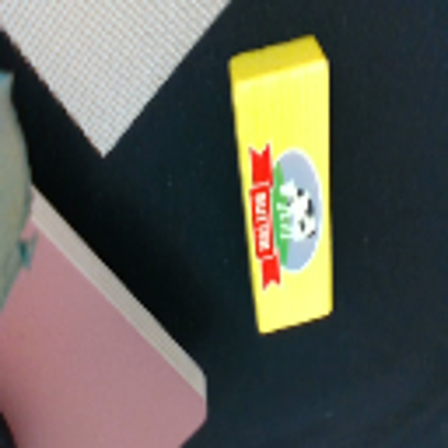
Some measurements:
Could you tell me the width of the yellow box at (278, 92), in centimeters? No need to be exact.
around 3 centimeters
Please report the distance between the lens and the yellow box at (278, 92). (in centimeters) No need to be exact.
around 14 centimeters
